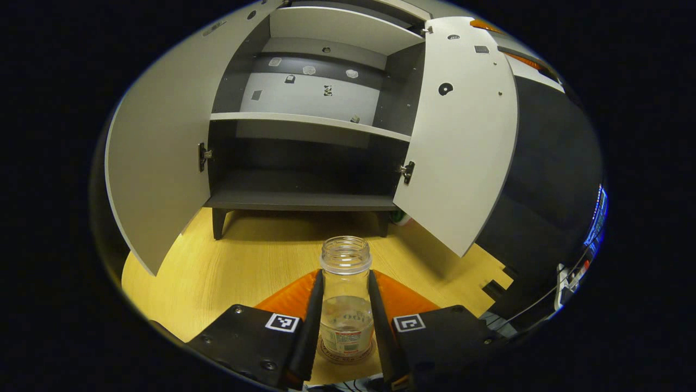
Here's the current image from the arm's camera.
[request] Looking at this photo, what's the depth of the cabinet near 304,163, in metres?
[reply] 0.551 meters.
[request] Distance between the cabinet near 304,163 and the yellow wooden tabletop near 218,271 please
I need it in metres.
[reply] 0.441 meters.
[request] Length of the straight line joining the bottle near 346,296 and the spot at pixel 307,97, in metres?
[reply] 0.597 meters.
